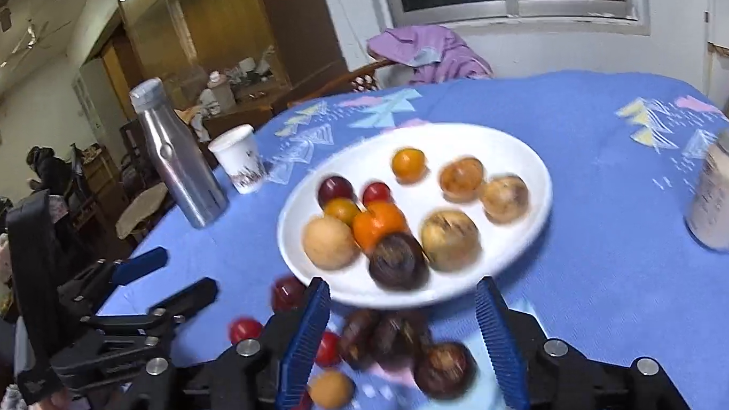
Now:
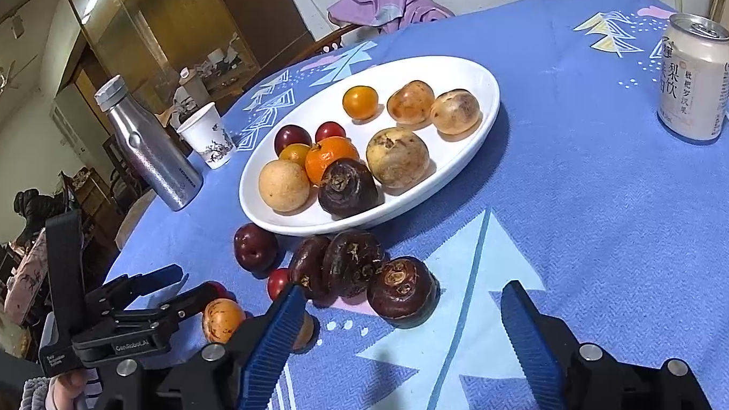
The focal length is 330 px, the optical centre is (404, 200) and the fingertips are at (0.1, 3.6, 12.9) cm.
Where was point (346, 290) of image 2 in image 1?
[389, 361]
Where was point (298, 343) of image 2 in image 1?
[334, 402]
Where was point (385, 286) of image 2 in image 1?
[431, 367]
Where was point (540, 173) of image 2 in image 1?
[577, 273]
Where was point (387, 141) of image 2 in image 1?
[444, 223]
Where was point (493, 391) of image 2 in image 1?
out of view
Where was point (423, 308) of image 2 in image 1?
[462, 387]
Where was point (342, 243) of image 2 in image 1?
[396, 323]
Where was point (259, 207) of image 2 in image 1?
[301, 260]
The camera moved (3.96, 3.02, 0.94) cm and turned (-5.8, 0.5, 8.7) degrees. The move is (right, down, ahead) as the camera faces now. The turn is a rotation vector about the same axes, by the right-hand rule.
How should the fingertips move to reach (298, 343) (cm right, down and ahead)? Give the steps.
Same point in image 1: (334, 402)
Lens distortion: too large to triangulate
Depth: about 18.4 cm
Right of the camera: about -6.6 cm
Down from the camera: about 8.9 cm
Offset = (right, down, depth) - fingertips = (-6.6, 8.9, 18.4) - (0.1, 3.6, 12.9) = (-6.7, 5.3, 5.5) cm
Between the fingers? no
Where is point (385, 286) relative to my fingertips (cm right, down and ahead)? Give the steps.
Same point in image 1: (431, 367)
Lens distortion: too large to triangulate
Depth: about 17.9 cm
Right of the camera: about -1.1 cm
Down from the camera: about 4.8 cm
Offset = (right, down, depth) - fingertips = (-1.1, 4.8, 17.9) - (0.1, 3.6, 12.9) = (-1.2, 1.2, 5.0) cm
Between the fingers? no
